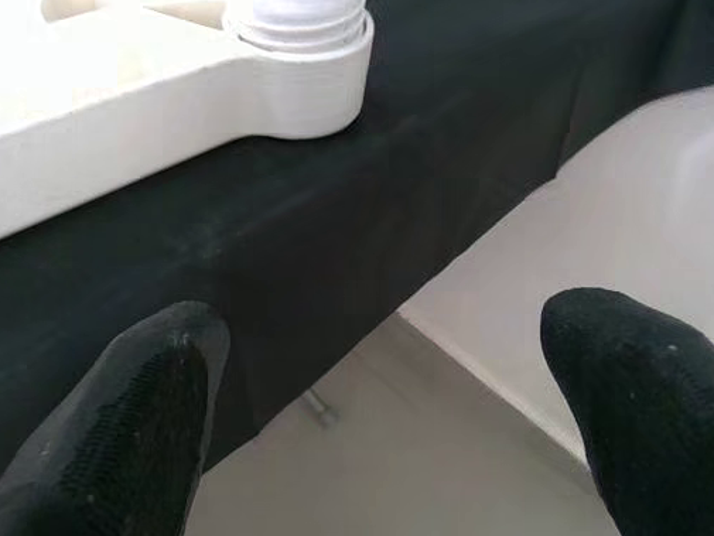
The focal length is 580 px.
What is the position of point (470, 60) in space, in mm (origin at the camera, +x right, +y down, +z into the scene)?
(58, -107, 292)

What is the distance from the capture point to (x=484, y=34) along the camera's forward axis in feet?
1.01

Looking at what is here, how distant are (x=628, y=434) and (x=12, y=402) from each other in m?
0.17

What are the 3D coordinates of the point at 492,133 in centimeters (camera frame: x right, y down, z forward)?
(7.2, -7.2, 30.5)

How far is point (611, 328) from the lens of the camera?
0.08 meters

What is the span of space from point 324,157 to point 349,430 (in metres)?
0.69

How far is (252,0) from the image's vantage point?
0.22m

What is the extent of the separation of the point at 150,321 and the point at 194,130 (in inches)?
6.32

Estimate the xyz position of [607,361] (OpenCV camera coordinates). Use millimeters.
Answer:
(35, 13, 81)

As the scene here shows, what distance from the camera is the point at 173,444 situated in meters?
0.08

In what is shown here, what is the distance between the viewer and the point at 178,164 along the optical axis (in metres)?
0.24

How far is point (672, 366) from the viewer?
0.07 metres

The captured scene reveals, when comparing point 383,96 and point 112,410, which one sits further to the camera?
point 383,96

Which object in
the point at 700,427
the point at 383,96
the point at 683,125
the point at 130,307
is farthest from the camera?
the point at 683,125

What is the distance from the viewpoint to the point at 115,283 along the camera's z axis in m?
0.20

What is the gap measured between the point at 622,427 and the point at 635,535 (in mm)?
13

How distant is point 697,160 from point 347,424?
1.920 ft

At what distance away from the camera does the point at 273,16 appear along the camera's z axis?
219 mm

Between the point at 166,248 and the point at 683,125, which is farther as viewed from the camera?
the point at 683,125

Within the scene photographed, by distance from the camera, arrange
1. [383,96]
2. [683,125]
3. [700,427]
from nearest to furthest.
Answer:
[700,427], [383,96], [683,125]

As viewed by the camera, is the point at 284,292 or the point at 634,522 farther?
the point at 284,292

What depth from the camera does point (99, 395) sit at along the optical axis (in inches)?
2.69

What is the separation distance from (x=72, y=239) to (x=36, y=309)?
3.1 cm
